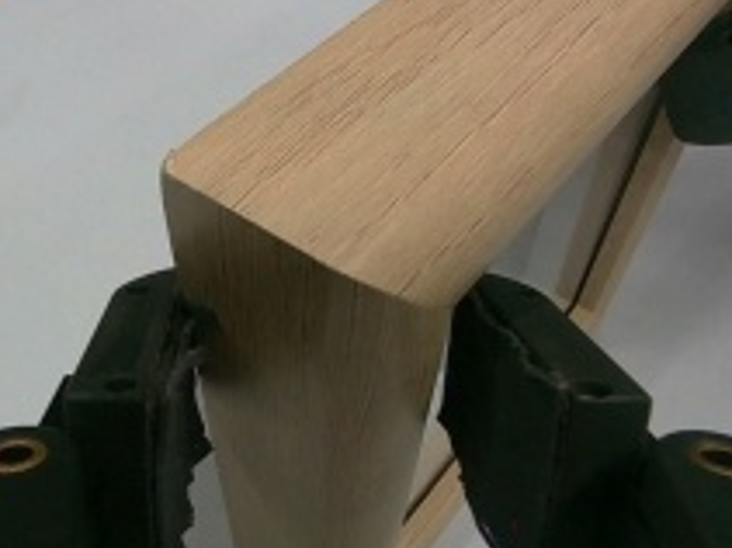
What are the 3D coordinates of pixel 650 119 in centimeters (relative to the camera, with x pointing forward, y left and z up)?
(15.4, -5.3, 2.9)

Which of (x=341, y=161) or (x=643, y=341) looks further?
(x=643, y=341)

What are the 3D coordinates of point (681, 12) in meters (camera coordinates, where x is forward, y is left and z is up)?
(0.111, -0.042, 0.035)

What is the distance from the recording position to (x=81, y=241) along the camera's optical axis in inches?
9.07

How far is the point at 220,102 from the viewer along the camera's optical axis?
11.03 inches

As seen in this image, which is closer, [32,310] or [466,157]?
[466,157]

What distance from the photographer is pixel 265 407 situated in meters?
0.094

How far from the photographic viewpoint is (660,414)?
0.662 feet

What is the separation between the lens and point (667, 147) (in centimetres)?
16.3

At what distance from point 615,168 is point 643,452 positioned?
0.090m

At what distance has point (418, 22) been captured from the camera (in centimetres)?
10.1

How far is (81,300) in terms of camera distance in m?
0.215

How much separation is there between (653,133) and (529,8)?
2.53 inches

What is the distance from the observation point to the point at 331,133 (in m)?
0.083

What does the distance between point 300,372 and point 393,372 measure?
1.1 cm

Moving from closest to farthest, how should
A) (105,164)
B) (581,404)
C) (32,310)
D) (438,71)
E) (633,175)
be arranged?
1. (581,404)
2. (438,71)
3. (633,175)
4. (32,310)
5. (105,164)

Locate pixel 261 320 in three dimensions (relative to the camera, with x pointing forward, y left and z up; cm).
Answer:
(8.2, 1.2, -0.5)

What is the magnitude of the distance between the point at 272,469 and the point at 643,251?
16.8 centimetres

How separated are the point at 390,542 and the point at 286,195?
6.9 centimetres

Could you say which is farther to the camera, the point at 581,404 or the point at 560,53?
the point at 560,53

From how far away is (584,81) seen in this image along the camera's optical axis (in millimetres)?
97

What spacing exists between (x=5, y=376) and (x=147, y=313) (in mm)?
133

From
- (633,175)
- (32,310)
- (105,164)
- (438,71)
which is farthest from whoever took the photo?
(105,164)
